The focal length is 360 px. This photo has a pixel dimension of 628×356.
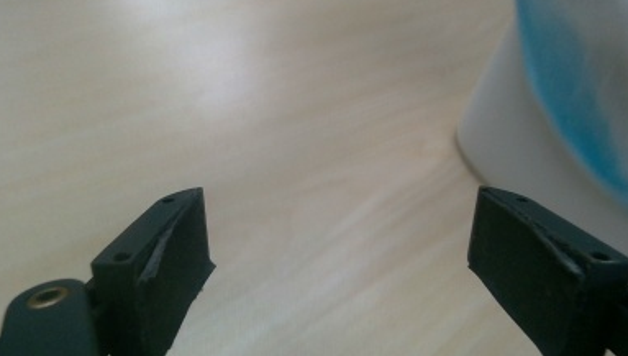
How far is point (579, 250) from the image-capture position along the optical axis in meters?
0.068

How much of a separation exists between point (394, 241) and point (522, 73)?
0.392 feet

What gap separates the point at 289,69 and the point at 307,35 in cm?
6.1

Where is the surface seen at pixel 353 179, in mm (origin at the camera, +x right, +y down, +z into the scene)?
(26, 1, 242)

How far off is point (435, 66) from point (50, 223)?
331 mm

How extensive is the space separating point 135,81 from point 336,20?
21.1 cm

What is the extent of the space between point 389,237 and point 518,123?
10.2cm

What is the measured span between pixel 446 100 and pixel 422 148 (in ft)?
0.233

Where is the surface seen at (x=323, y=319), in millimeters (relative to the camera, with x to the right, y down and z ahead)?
(5, 72, 180)

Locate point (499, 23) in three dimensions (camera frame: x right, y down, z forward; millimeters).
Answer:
(216, -180, 423)

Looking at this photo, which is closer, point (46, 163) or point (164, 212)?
point (164, 212)

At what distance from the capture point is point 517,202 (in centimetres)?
8.7

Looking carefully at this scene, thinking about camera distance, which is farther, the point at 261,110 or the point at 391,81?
the point at 391,81

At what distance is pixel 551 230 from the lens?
0.245 ft

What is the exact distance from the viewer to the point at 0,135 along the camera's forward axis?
8.78 inches

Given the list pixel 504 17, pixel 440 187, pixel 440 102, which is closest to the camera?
pixel 440 187

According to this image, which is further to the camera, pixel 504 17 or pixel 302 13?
pixel 504 17

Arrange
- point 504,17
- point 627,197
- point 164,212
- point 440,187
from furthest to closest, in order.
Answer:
point 504,17 → point 440,187 → point 627,197 → point 164,212

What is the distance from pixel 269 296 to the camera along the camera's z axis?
184mm

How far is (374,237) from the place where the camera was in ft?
0.707

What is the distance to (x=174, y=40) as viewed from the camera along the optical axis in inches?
12.39

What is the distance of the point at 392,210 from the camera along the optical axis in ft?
0.754

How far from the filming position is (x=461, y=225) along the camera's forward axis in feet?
0.755
